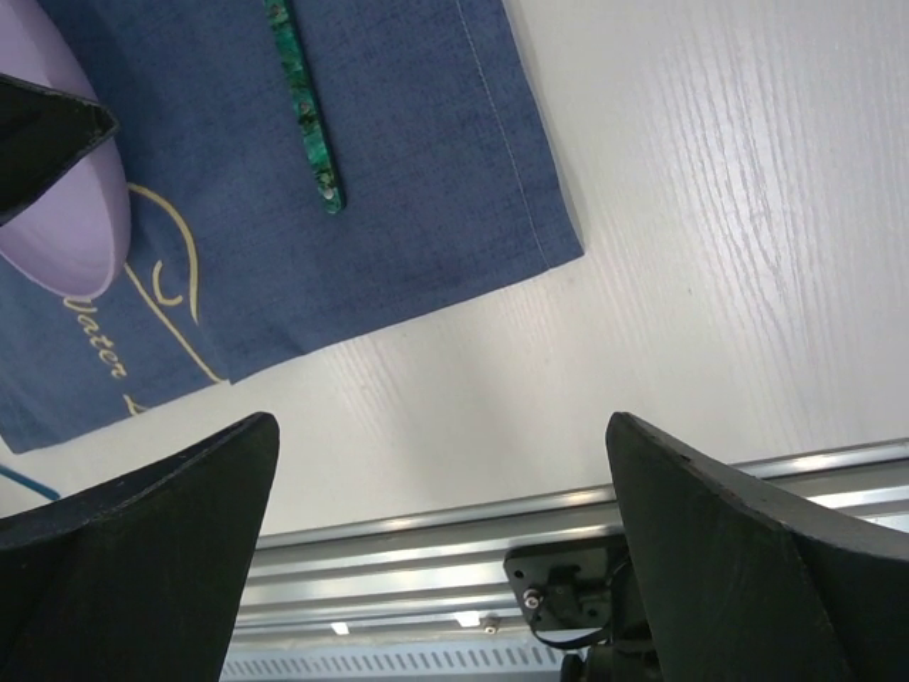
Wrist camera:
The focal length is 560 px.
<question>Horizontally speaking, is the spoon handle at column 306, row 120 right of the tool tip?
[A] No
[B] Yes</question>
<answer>[A] No</answer>
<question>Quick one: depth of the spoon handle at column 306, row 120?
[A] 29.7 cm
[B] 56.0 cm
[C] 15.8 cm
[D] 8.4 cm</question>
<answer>[A] 29.7 cm</answer>
